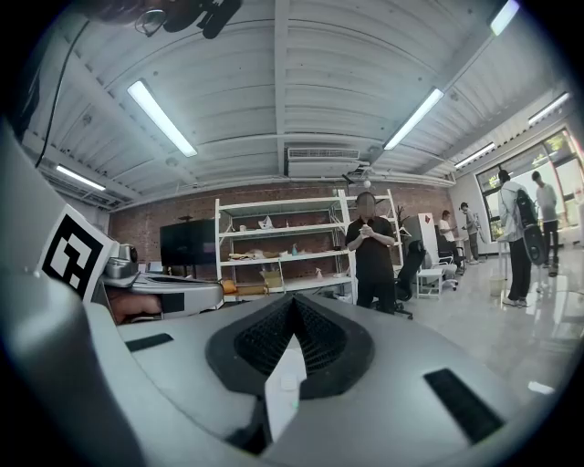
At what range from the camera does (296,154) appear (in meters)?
2.08

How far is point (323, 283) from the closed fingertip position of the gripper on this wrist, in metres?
1.97

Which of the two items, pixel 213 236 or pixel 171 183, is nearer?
pixel 213 236

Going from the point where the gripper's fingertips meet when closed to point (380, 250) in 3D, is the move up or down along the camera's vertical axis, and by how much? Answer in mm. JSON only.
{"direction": "down", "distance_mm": 164}

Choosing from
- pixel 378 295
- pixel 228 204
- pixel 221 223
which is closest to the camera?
pixel 378 295

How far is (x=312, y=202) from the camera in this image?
2.11 meters

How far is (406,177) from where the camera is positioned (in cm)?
277.2

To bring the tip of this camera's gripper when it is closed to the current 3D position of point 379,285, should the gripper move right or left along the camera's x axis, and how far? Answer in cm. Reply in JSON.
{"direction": "right", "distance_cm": 80.7}

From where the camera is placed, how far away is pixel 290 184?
2.74 m

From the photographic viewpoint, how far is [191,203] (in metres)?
2.48

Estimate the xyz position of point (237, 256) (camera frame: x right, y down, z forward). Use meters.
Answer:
(-0.833, 0.418, 1.864)

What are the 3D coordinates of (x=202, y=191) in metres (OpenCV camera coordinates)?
(-1.981, -0.757, 2.536)

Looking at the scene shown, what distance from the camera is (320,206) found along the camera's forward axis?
248.2cm

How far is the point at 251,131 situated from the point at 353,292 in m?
2.82

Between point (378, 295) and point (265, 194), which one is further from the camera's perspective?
point (265, 194)

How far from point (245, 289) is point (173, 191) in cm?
281.3

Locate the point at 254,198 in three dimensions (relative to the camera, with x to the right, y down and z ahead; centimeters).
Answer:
(-82.2, -58.2, 262.2)

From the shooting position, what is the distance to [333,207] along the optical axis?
2651mm

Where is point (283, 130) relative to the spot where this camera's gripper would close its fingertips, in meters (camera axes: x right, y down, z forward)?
(-0.160, -1.362, 1.522)

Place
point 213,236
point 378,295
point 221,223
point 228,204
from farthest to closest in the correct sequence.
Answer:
point 228,204, point 221,223, point 213,236, point 378,295

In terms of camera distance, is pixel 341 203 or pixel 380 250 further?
pixel 341 203

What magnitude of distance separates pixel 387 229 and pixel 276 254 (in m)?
1.45

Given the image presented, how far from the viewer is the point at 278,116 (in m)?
1.38

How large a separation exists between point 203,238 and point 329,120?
2.59 m

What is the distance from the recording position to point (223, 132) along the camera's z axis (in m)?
1.64

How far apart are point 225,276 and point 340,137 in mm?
3090

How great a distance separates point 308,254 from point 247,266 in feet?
3.94
